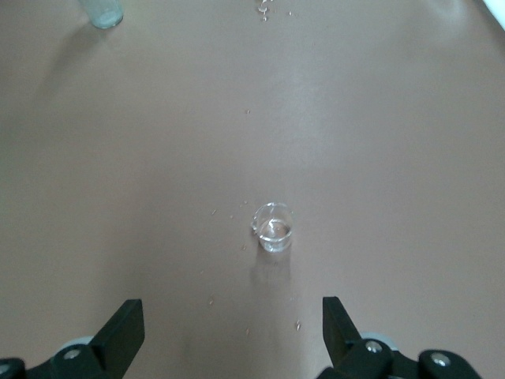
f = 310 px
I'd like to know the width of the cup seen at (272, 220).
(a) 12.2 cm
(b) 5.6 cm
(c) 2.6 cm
(b) 5.6 cm
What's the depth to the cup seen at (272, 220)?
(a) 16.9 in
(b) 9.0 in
(a) 16.9 in
